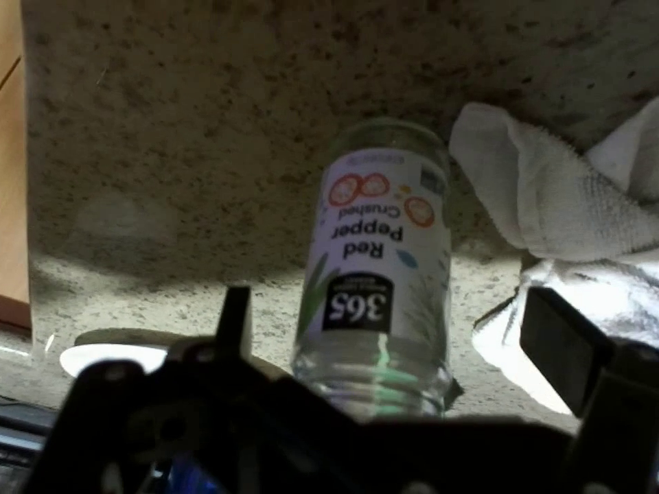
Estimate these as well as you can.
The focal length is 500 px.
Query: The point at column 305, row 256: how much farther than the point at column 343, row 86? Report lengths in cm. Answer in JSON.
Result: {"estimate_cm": 9.7}
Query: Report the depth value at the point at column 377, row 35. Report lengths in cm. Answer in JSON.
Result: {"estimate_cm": 15.3}
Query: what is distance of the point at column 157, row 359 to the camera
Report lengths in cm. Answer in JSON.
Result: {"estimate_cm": 38.5}
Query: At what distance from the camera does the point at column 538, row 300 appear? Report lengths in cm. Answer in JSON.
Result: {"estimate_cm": 15.3}
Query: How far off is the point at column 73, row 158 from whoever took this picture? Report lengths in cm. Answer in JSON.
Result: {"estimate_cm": 21.8}
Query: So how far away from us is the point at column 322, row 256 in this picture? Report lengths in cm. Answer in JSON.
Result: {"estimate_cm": 15.7}
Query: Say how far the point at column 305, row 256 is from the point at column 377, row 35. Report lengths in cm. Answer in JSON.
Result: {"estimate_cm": 13.6}
